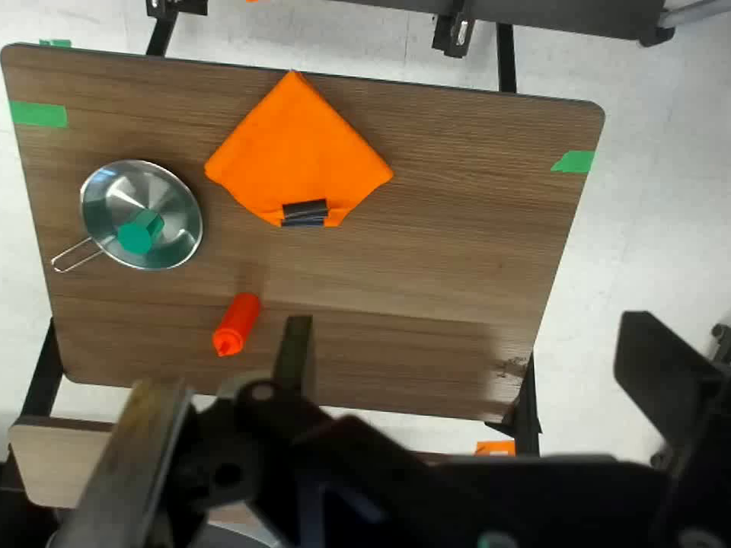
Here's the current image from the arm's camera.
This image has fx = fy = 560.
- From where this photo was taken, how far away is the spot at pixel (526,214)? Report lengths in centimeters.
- It's 61.2 centimeters away.
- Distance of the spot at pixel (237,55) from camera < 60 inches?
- Yes
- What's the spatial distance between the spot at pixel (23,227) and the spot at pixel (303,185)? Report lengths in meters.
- roughly 1.147 meters
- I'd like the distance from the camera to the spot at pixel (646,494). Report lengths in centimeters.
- It's about 8.7 centimeters away.
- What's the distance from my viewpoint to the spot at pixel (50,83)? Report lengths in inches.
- Maybe 22.6 inches.
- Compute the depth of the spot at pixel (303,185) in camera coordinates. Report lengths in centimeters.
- 59.6 centimeters.
